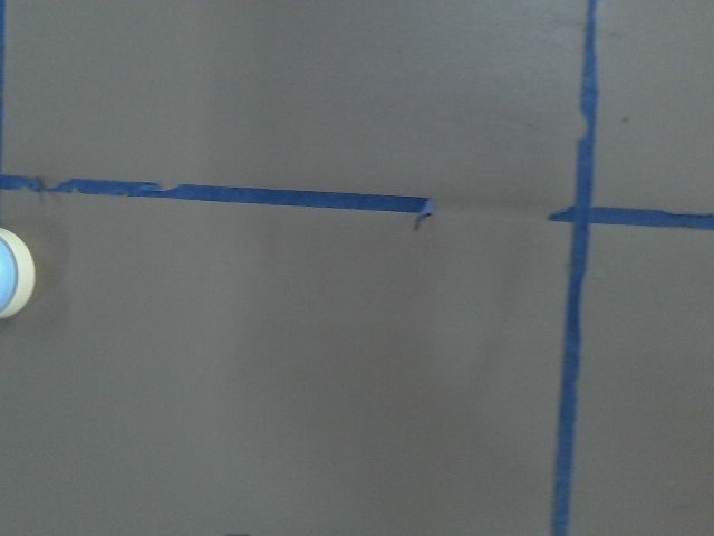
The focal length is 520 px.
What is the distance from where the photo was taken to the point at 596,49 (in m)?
0.31

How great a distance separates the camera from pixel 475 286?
32.4cm

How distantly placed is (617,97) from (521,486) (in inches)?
9.69

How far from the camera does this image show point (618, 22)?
30.9cm

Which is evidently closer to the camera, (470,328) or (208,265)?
(470,328)

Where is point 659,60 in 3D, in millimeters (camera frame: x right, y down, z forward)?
(180, -123, 307)

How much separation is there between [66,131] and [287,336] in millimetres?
211

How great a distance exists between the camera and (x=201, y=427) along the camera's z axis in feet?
1.15

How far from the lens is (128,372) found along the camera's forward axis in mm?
357

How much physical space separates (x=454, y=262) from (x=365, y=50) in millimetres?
147

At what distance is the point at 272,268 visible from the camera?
13.45 inches

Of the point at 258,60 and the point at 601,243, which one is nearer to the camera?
the point at 601,243

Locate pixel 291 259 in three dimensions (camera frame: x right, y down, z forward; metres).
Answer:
(-0.044, -0.004, 0.340)

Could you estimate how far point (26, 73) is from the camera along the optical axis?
1.185ft

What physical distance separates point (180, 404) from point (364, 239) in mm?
169

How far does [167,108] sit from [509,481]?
330mm

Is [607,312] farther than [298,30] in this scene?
No

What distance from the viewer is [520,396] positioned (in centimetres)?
32.3

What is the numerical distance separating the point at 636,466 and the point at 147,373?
32.1 centimetres

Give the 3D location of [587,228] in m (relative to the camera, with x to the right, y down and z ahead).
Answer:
(0.140, -0.023, 0.315)

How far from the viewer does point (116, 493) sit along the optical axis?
1.183ft
